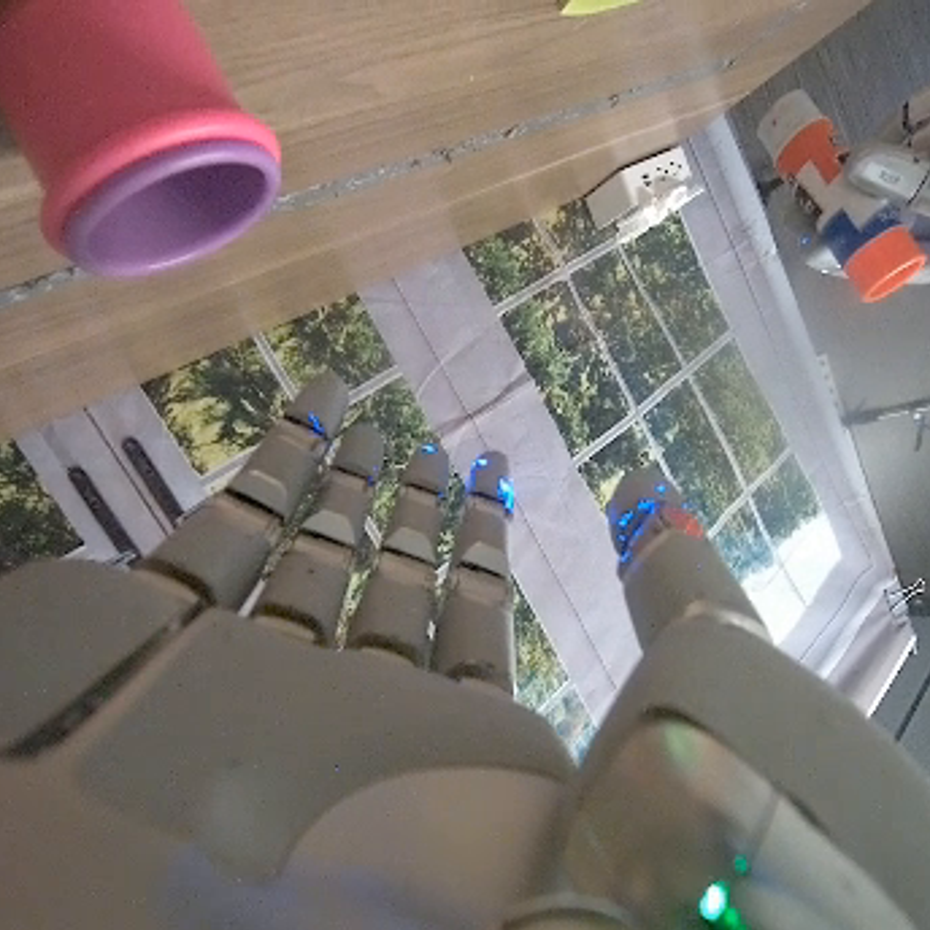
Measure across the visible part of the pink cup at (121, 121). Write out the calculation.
Actual size: about 5.3 cm
Edge pixels: (26, 157), (224, 84)
Apparent size = sqrt((224 - 26)^2 + (157 - 84)^2) = 211 px
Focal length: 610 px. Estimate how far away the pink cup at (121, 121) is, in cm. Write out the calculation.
Depth = focal length * actual size / apparent size = 610 * 5.3 / 211 = 15.3 cm
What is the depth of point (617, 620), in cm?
77.3
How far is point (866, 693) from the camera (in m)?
0.961
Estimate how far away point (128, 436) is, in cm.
52.6
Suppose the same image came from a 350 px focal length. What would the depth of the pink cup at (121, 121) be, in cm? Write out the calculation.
Depth = focal length * actual size / apparent size = 350 * 5.3 / 211 = 8.8 cm
